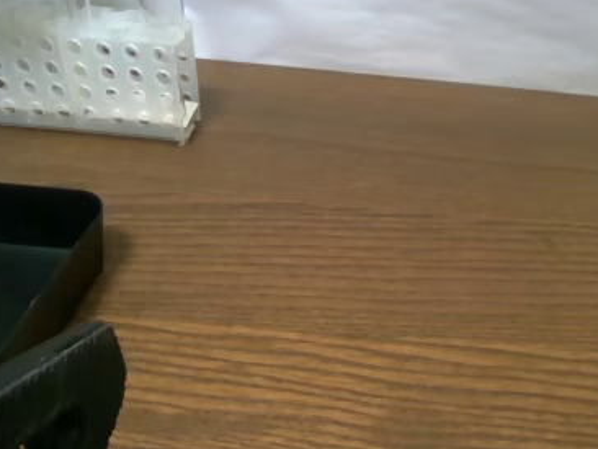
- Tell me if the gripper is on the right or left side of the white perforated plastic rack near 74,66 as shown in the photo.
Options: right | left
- right
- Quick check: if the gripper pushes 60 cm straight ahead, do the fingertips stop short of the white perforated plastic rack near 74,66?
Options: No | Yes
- No
